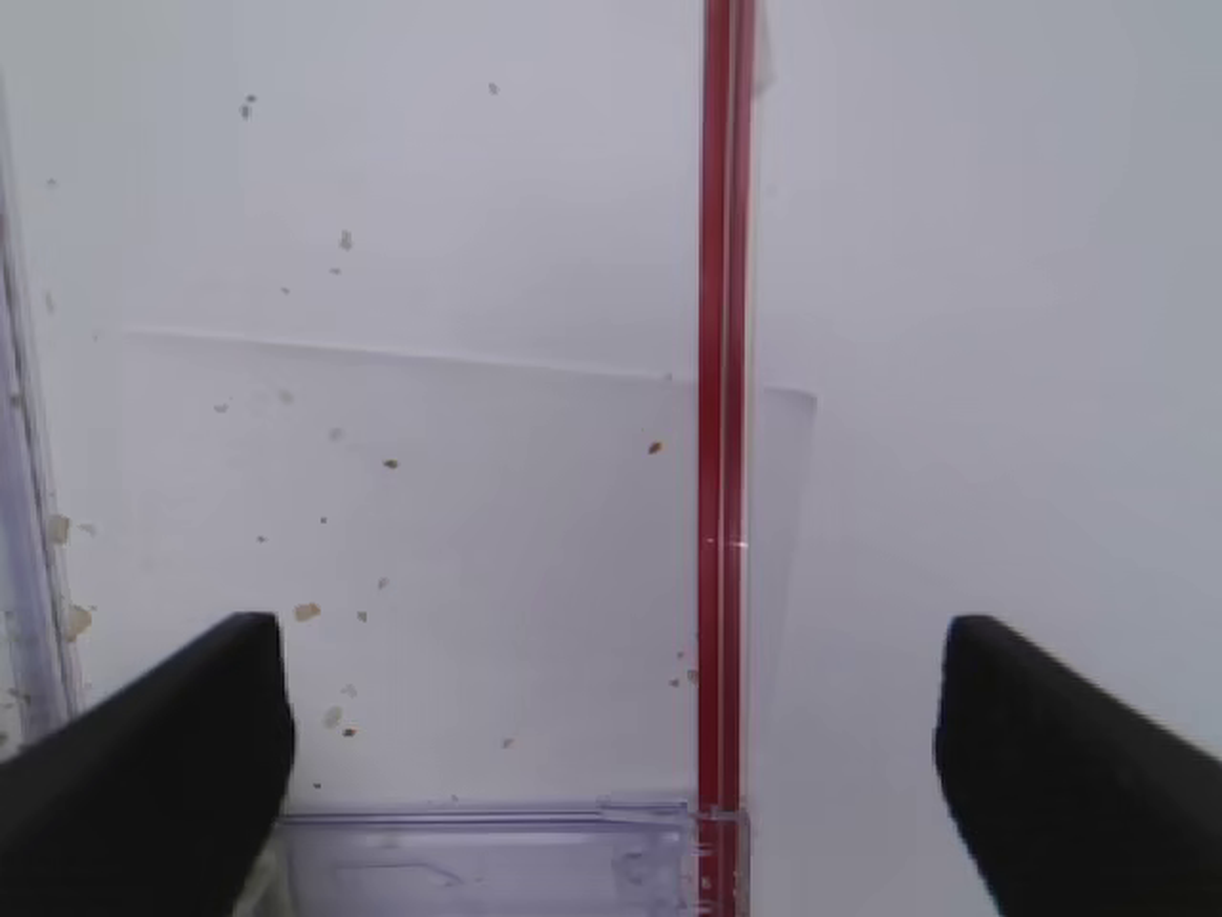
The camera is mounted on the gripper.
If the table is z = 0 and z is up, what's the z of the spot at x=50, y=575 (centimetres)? Its height is 0.0 centimetres.
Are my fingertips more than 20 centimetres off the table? no
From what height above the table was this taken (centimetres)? It's 21.2 centimetres up.
